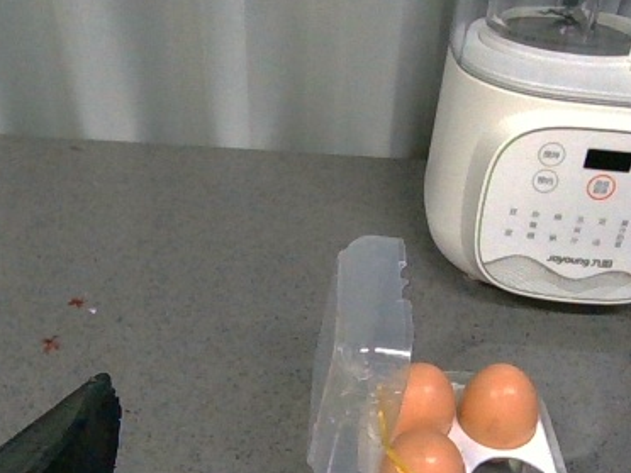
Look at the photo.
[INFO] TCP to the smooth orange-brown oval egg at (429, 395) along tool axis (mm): 190
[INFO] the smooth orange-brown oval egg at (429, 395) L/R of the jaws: right
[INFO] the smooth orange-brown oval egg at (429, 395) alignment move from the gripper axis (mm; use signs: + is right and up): (41, -168)
